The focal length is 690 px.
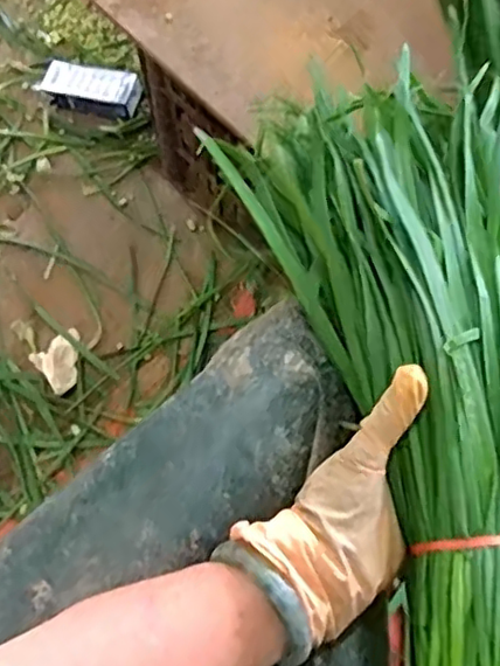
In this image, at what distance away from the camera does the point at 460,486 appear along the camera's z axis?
0.35m

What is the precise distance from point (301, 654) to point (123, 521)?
0.383 ft

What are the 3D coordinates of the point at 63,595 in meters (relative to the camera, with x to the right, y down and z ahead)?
(-0.097, 0.136, 0.388)

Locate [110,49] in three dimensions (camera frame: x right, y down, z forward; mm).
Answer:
(-219, -446, 1047)

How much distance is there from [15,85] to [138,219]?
30.4 cm

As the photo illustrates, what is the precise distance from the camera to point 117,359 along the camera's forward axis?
0.87m

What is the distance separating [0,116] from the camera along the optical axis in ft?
3.29

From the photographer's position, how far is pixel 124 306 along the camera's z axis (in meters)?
0.90

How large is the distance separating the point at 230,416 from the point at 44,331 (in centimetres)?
54.4

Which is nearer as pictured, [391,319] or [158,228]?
[391,319]

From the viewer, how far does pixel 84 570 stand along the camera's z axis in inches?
15.41

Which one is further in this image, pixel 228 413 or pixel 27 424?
pixel 27 424

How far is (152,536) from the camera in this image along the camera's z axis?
387mm

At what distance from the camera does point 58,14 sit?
107.1 cm

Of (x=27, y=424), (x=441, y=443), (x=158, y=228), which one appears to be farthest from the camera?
(x=158, y=228)

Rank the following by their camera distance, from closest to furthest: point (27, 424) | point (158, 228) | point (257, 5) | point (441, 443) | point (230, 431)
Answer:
1. point (441, 443)
2. point (230, 431)
3. point (257, 5)
4. point (27, 424)
5. point (158, 228)

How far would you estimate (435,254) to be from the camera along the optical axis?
1.263ft

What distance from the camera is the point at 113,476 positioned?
1.328 ft

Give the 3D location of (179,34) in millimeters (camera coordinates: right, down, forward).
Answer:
(-74, -313, 691)

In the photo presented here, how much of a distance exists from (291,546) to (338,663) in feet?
0.26

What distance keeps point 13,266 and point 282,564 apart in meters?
0.68

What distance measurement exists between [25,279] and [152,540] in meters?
0.60

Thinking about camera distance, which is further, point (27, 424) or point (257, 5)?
point (27, 424)
